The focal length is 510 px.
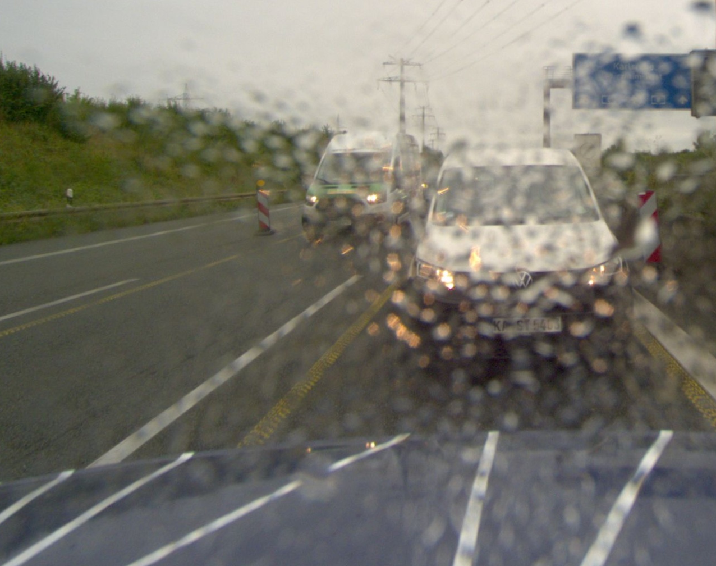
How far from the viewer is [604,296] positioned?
3.68 meters

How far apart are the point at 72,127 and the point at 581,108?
102 feet

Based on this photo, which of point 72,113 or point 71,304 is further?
point 72,113

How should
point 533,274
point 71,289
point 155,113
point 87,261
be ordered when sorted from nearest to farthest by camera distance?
1. point 533,274
2. point 71,289
3. point 87,261
4. point 155,113

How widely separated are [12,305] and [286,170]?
39.9 meters

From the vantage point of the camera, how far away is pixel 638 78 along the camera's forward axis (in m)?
32.1

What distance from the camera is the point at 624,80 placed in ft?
106

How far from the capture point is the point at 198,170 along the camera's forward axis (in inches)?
1423

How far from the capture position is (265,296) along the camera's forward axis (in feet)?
26.0

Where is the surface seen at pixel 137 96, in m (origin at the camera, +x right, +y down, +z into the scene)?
(-15.44, -13.76, 40.90)

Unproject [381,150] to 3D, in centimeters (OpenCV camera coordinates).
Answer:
(62, -320, 1255)

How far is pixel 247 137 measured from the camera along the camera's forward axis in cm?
4824

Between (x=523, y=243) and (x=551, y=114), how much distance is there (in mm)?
35393

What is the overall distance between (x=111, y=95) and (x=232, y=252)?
2938 cm

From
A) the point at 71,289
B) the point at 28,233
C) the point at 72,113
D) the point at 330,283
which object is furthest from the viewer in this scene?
the point at 72,113

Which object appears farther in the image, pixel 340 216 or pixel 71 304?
pixel 340 216

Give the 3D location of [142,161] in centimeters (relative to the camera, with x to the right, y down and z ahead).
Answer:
(-1105, -676, 3096)

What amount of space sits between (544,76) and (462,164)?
3502cm

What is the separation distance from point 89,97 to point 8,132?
27.4 feet

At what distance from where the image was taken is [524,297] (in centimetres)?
344

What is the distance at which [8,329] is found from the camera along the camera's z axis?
24.2ft

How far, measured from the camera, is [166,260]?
12.2 m

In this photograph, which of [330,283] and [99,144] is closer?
[330,283]
